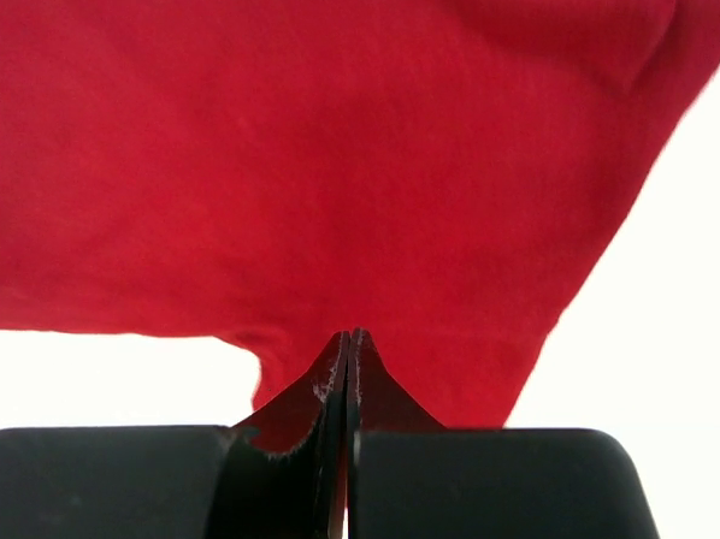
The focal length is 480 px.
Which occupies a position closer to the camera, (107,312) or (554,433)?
(554,433)

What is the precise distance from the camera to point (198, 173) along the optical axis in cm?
23.3

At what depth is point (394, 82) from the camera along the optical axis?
0.654ft

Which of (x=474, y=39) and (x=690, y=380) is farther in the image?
(x=690, y=380)

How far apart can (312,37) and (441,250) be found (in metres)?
0.11

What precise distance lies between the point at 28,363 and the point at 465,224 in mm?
291

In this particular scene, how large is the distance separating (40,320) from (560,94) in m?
0.30

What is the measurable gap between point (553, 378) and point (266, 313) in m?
0.15

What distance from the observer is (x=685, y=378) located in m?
0.22

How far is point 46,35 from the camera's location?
0.729 ft

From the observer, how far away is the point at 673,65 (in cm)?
17.3

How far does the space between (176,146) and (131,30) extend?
0.05 meters

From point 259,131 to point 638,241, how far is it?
176 millimetres

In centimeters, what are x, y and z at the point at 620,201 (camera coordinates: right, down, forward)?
(10.9, -2.9, 19.7)

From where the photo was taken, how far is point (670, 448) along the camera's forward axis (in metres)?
0.24

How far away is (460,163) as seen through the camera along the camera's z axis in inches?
8.04

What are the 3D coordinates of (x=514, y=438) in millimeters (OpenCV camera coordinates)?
(11, 12, 33)

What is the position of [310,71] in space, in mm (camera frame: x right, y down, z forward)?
(-21, -85, 205)

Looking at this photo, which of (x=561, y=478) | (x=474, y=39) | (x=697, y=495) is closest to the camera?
(x=561, y=478)

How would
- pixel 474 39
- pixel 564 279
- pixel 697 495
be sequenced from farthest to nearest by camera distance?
pixel 697 495
pixel 564 279
pixel 474 39

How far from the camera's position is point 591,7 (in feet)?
0.55

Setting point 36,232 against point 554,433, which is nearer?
point 554,433

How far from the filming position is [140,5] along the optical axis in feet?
0.69
